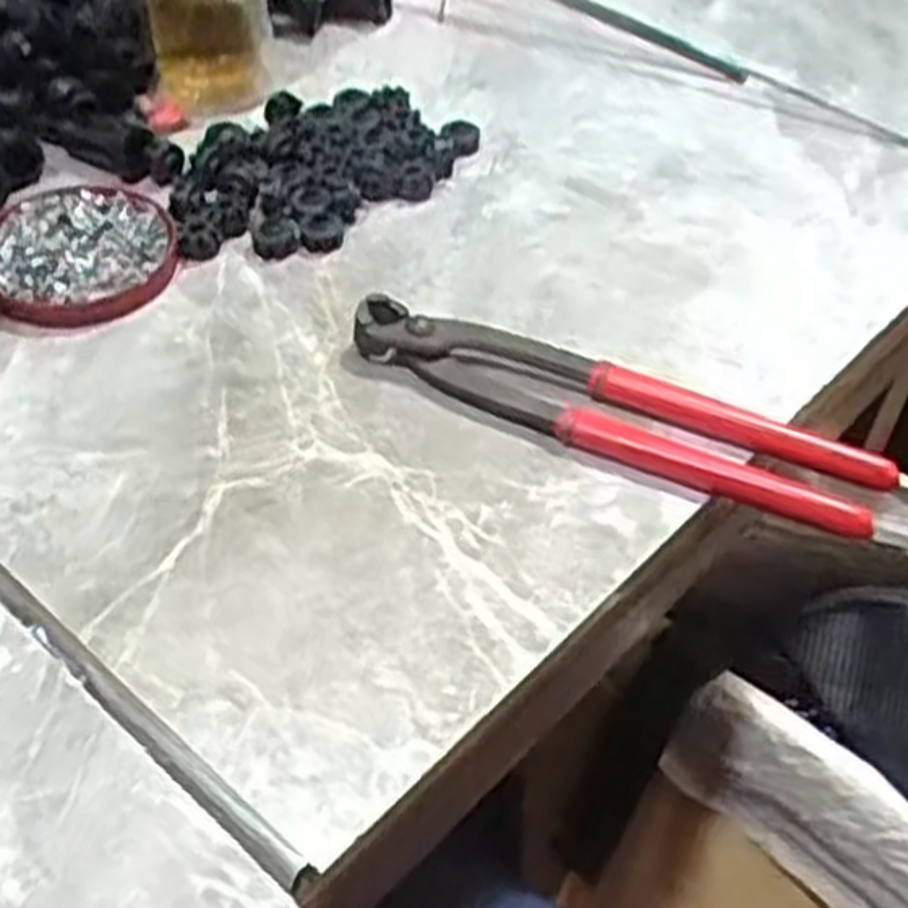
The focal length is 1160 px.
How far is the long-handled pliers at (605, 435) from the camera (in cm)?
43.2
